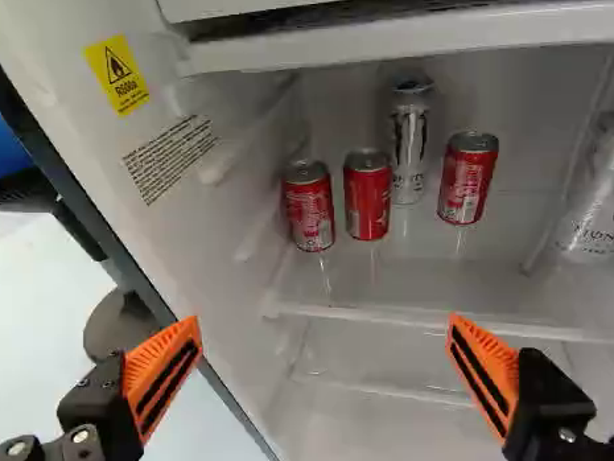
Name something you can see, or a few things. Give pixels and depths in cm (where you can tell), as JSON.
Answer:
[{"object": "tall silver can", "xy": [409, 143], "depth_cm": 40.2}, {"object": "shelf", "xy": [413, 316]}]

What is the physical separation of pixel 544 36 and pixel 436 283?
437mm

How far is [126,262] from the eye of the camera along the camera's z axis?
209mm

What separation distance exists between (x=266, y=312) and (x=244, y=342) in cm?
4.2

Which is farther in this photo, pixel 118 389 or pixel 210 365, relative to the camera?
pixel 210 365

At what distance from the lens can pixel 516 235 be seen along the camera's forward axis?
19.87 inches

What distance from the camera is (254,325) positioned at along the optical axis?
337mm

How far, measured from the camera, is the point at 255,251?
0.331 metres

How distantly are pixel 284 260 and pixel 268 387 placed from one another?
161mm

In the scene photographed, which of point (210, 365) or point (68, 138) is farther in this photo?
point (210, 365)

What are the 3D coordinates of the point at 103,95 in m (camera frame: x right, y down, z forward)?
(-0.103, -0.068, 0.169)

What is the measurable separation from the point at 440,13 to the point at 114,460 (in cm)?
24.4

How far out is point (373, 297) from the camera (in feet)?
1.769

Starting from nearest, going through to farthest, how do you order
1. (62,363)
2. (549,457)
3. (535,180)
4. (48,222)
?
(549,457), (535,180), (62,363), (48,222)

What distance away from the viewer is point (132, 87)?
185mm

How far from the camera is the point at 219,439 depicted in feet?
1.933

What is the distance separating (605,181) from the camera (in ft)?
0.904

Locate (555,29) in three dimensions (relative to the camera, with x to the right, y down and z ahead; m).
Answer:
(0.124, -0.100, 0.157)
